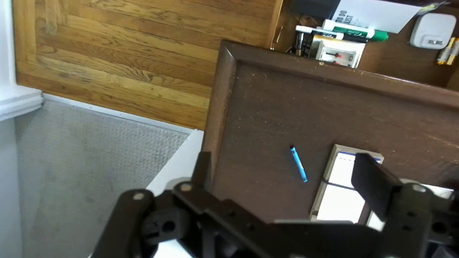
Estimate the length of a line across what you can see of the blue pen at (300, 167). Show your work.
Physical span ≈ 7.6 cm
Edges: (291, 145), (306, 181)
Span in pixels = sqrt((306 - 291)^2 + (181 - 145)^2) = 39 px
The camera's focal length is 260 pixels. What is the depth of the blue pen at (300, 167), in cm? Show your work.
Distance = focal length * physical span / span in pixels = 260 * 7.6 / 39 = 50.7 cm
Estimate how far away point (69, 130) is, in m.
1.355
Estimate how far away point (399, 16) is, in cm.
44.1
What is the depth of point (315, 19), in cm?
49.8
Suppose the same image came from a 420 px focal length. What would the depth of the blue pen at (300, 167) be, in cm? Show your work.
Distance = focal length * physical span / span in pixels = 420 * 7.6 / 39 = 81.8 cm
